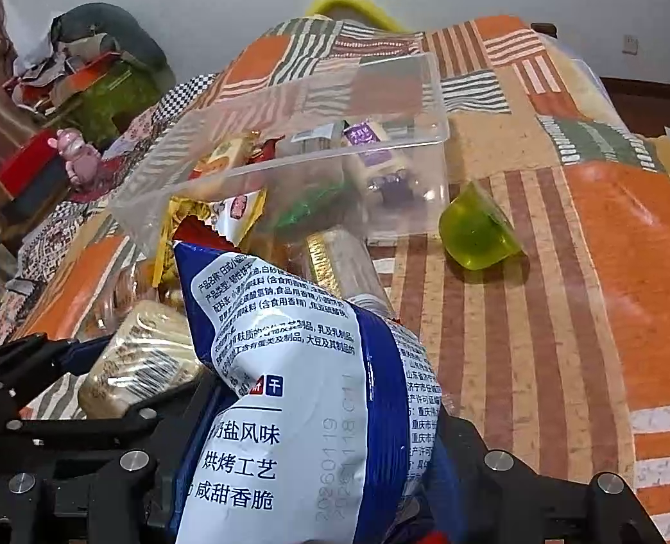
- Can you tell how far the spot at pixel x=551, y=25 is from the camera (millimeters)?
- roughly 757 millimeters
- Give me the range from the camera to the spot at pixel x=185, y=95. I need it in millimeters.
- roughly 1071 millimeters
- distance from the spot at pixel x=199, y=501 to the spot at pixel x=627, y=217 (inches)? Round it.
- roughly 11 inches
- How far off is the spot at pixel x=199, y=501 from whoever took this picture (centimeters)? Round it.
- roughly 6 centimeters
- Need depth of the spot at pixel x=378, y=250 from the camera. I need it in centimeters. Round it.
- roughly 26 centimeters
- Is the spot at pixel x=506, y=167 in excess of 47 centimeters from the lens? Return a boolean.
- false
